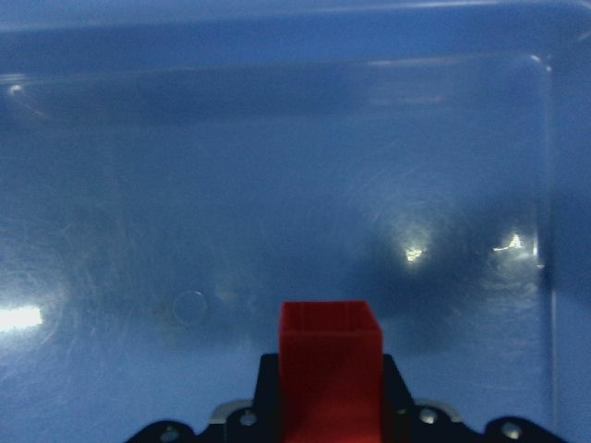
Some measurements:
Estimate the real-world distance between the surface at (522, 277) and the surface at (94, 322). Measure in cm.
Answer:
19.1 cm
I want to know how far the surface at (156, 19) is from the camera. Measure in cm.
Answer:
16.8 cm
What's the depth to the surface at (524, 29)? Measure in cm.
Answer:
18.0 cm
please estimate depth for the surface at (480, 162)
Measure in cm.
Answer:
18.8 cm
